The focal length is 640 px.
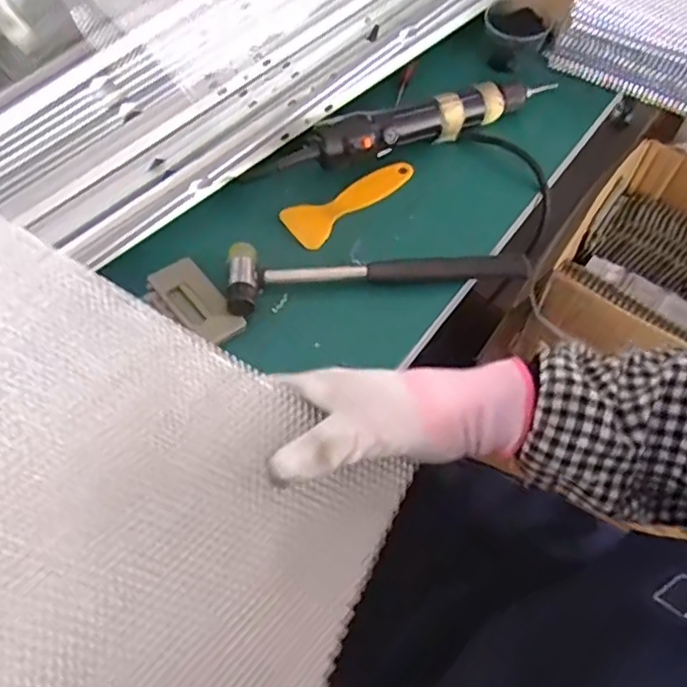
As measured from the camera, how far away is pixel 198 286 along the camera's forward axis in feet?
1.73

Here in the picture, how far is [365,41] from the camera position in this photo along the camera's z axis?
2.027ft

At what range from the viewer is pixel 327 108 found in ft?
1.93

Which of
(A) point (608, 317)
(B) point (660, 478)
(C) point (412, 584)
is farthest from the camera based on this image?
(A) point (608, 317)

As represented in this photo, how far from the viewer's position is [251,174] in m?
0.57

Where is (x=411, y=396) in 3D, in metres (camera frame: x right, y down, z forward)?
(0.040, 0.031, 0.372)

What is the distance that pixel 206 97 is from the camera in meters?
0.56

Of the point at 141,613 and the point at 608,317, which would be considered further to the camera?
the point at 608,317

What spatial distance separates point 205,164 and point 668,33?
416mm

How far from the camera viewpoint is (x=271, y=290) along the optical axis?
523 millimetres

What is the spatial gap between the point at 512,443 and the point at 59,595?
0.25m

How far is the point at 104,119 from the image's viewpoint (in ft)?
1.77

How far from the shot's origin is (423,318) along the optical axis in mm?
540

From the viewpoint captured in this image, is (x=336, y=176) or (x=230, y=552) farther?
(x=336, y=176)

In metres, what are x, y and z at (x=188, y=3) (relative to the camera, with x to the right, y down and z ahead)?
(-0.135, -0.295, 0.557)

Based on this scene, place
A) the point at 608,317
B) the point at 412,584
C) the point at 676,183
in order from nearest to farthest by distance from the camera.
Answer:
the point at 412,584, the point at 608,317, the point at 676,183

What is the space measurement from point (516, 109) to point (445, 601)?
17.74 inches

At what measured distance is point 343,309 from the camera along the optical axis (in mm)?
531

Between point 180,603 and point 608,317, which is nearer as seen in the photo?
point 180,603

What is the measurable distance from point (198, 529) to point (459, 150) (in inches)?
16.55

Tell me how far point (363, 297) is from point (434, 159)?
0.17m

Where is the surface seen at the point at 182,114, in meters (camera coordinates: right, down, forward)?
(-0.138, -0.196, 0.548)
